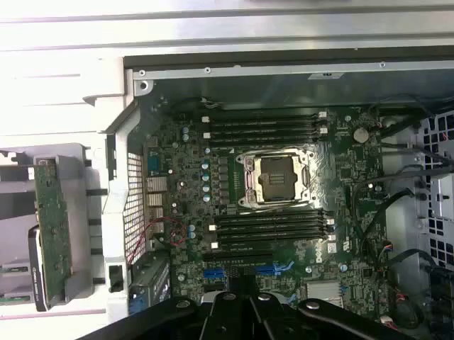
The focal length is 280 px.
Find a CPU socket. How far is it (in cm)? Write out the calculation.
Position in the image: (277, 173)
Endpoints: (245, 180), (309, 176)
Size in pixels = sqrt((309 - 245)**2 + (180 - 176)**2) = 64 px
Physical size ~ 8.2 cm
Distance from the camera = focal length * physical size / size in pixels = 280 * 8.2 / 64 = 35.9 cm
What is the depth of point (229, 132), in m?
0.36
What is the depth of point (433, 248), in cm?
35.7
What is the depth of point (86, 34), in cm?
37.9
